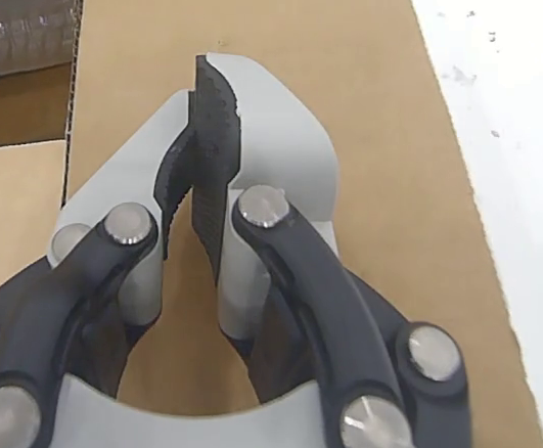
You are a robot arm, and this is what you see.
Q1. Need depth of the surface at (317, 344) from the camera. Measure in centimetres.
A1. ~7.6 cm

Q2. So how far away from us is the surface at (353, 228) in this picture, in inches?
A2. ~5.2 in

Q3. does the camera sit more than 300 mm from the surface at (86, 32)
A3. Nope

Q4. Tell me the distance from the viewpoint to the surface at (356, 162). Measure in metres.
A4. ~0.136 m

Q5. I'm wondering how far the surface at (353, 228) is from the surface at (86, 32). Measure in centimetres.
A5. ~10.8 cm

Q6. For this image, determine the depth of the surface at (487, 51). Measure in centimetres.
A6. ~30.0 cm

